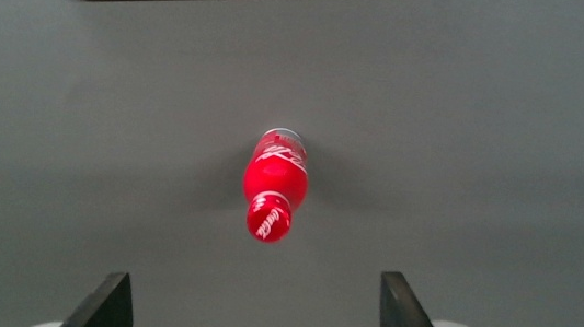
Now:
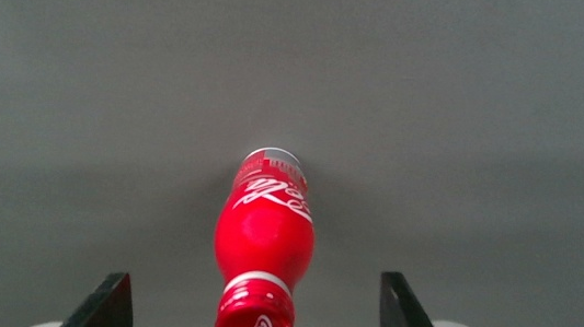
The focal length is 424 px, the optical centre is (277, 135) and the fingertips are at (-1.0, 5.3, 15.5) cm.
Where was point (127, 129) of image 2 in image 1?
[176, 112]
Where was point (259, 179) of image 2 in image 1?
[272, 146]
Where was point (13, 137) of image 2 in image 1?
[95, 117]
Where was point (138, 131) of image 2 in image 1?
[184, 114]
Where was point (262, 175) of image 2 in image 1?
[274, 144]
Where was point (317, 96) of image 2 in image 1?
[315, 92]
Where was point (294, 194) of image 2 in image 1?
[295, 156]
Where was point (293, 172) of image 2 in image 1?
[296, 144]
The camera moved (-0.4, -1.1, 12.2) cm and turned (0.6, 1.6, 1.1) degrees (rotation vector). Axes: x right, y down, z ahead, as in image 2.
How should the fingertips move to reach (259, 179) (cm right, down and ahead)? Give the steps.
In image 1: (272, 146)
Lens distortion: small
With the camera's turn undone = (272, 146) rotated by (-0.6, -1.6, -1.1) degrees = (260, 151)
Shift in y = 151 - 179 = -28 px
Pixels from centre = 151 - 135 = 16 px
Depth = (focal length × move down - pixels from centre × move ahead) / shift = (424 × (-1.1) - 16 × 12.2) / (-28) = (-466.4 - 195.2) / (-28) = -661.6 / (-28) = 23.6 cm
Right of the camera = (x - centre x) × depth / focal length = (259 - 277) × 23.6 / 424 = -1.0 cm
Down from the camera = (y - centre y) × depth / focal length = (179 - 135) × 23.6 / 424 = 2.4 cm
Offset = (right, down, depth) - fingertips = (-1.0, 2.4, 23.6) - (-1.0, 5.3, 15.5) = (0.0, -2.9, 8.1) cm
Between the fingers? no
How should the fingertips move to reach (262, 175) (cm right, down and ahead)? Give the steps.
In image 1: (274, 144)
Lens distortion: small
With the camera's turn undone = (274, 144) rotated by (-0.6, -1.6, -1.1) degrees = (262, 149)
Shift in y = 149 - 175 = -26 px
Pixels from centre = 149 - 135 = 14 px
Depth = (focal length × move down - pixels from centre × move ahead) / shift = (424 × (-1.1) - 14 × 12.2) / (-26) = (-466.4 - 170.8) / (-26) = -637.2 / (-26) = 24.5 cm
Right of the camera = (x - centre x) × depth / focal length = (262 - 277) × 24.5 / 424 = -0.9 cm
Down from the camera = (y - centre y) × depth / focal length = (175 - 135) × 24.5 / 424 = 2.3 cm
Offset = (right, down, depth) - fingertips = (-0.9, 2.3, 24.5) - (-1.0, 5.3, 15.5) = (0.1, -3.0, 9.0) cm
Between the fingers? no
